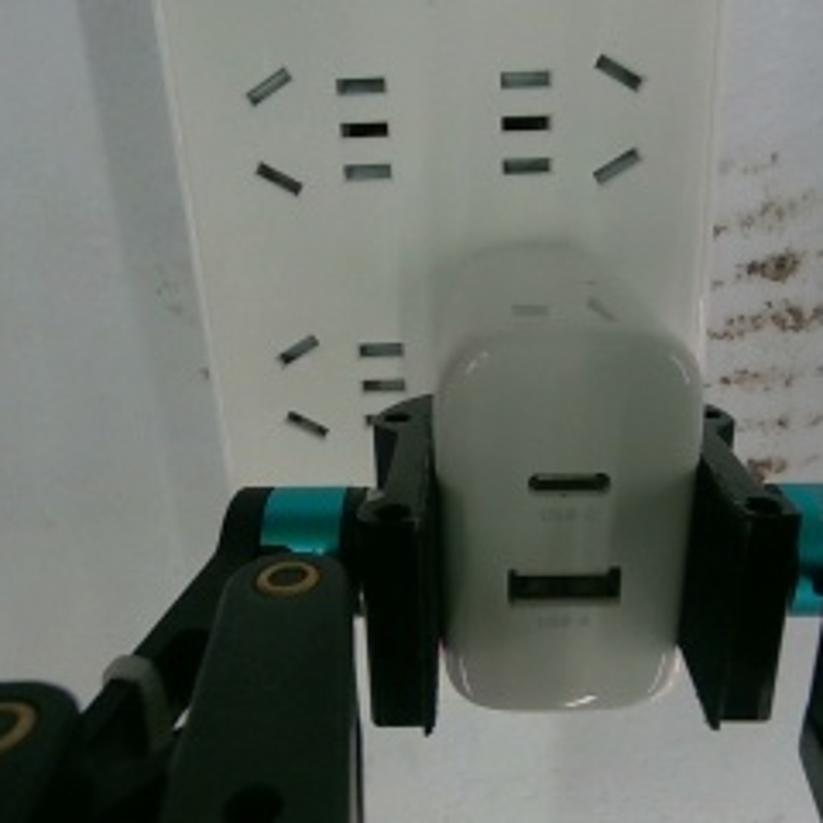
The white charger at pixel 567,399: how wide?
Answer:
29 mm.
What would the white charger at pixel 567,399 measure tip to tip?
Answer:
70 mm.
